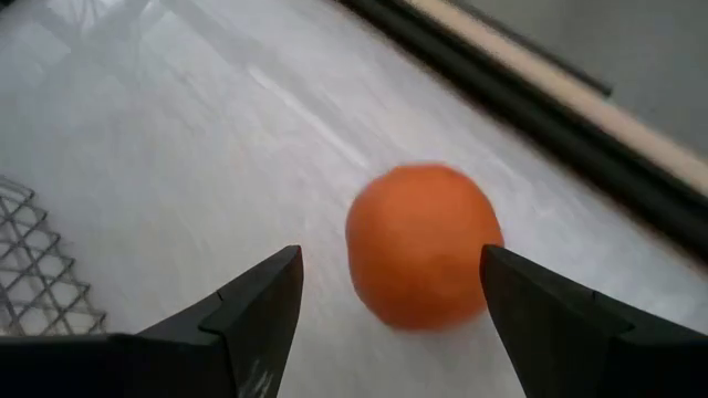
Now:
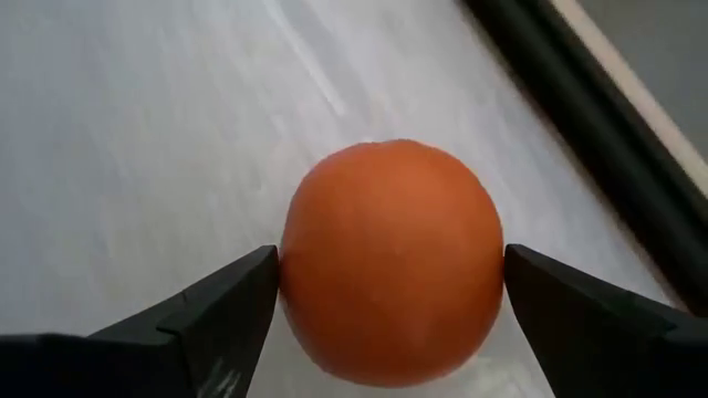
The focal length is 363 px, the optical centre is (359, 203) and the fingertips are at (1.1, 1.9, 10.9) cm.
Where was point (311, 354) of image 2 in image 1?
[375, 314]
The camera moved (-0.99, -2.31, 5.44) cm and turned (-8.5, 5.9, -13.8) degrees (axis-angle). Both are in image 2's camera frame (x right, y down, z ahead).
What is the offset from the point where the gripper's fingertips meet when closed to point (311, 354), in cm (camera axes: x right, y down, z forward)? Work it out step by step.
In image 1: (375, 314)
Lens distortion: small
Without the rotation = (375, 314) rotated by (8.5, -5.9, 13.8) degrees = (318, 254)
Disparity in y = 254 - 354 = -100 px
Pixels from centre = 254 - 203 = 51 px
Depth = (focal length * move down - pixels from centre * move ahead) / disparity = (363 * (-2.31) - 51 * 5.44) / (-100) = (-838.53 - 277.44) / (-100) = -1115.97 / (-100) = 11.2 cm
Right of the camera = (x - centre x) * depth / focal length = (311 - 359) * 11.2 / 363 = -1.5 cm
Down from the camera = (y - centre y) * depth / focal length = (354 - 203) * 11.2 / 363 = 4.7 cm
Offset = (right, down, depth) - fingertips = (-1.5, 4.7, 11.2) - (1.1, 1.9, 10.9) = (-2.6, 2.8, 0.3) cm
Between the fingers? no
